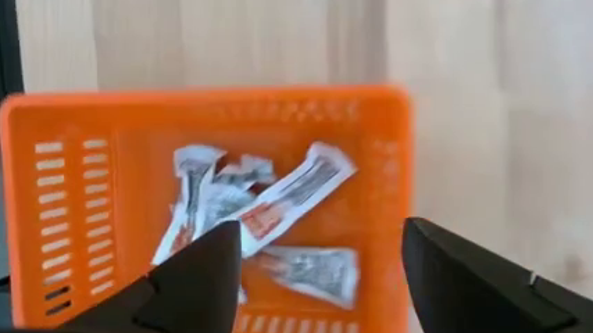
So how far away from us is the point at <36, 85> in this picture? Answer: 227 mm
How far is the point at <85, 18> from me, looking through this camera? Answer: 218 mm
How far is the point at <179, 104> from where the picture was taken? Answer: 156 mm
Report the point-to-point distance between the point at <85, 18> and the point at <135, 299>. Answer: 196 mm
